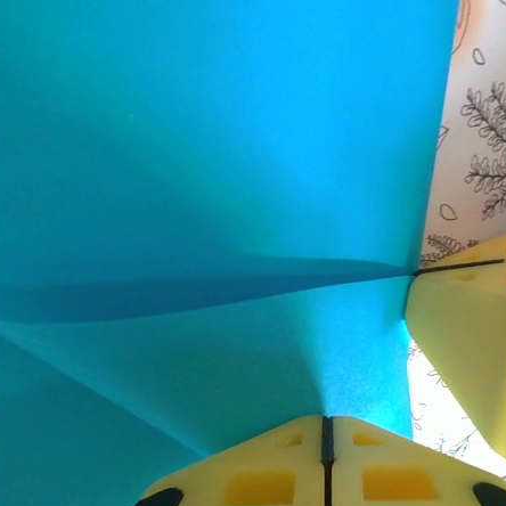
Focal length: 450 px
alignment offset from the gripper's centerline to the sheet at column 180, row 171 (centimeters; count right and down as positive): -2.5, -5.5
